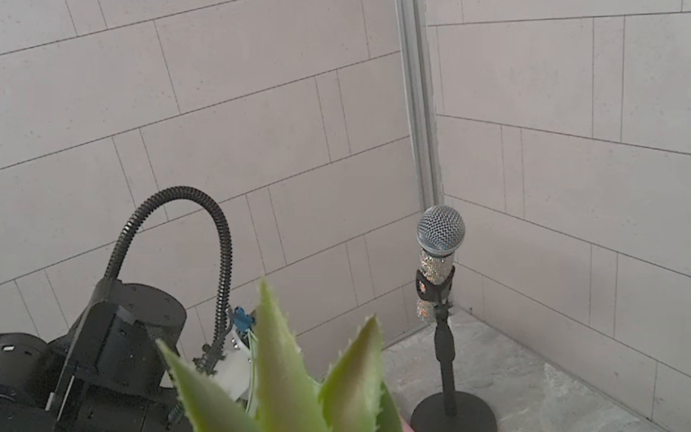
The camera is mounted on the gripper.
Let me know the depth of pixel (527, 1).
0.687m
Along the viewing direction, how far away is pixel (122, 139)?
0.735m
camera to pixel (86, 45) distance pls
0.689m
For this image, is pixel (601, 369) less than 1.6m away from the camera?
Yes
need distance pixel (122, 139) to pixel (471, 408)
0.586m
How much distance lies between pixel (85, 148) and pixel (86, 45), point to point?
0.122m
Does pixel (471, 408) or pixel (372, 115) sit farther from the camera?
Pixel (372, 115)
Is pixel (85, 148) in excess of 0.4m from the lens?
Yes
